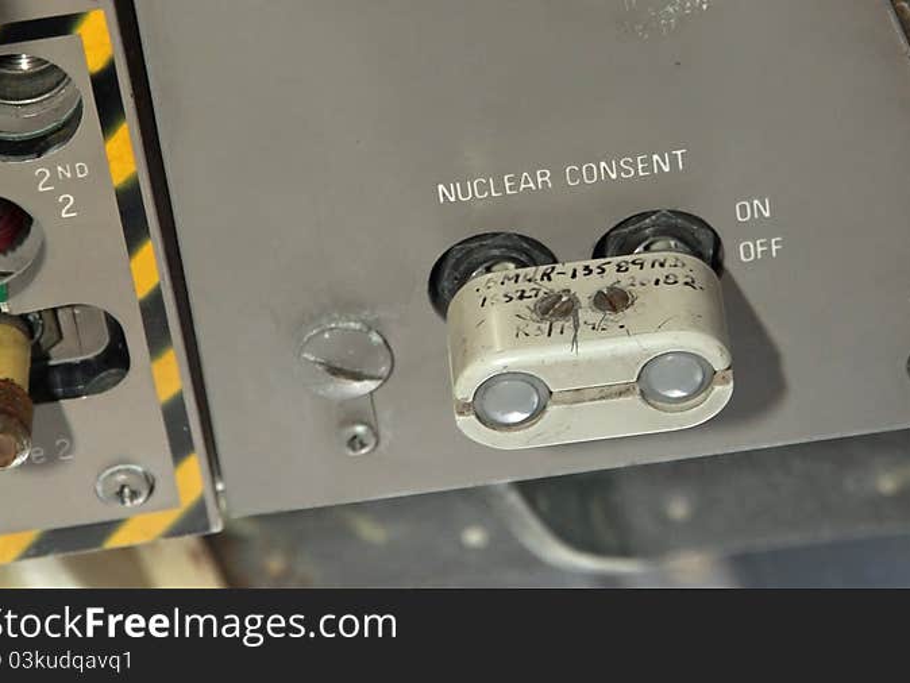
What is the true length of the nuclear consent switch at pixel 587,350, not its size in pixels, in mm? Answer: It's 43 mm long.
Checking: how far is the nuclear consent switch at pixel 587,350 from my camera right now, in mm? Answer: The nuclear consent switch at pixel 587,350 sits about 344 mm away.
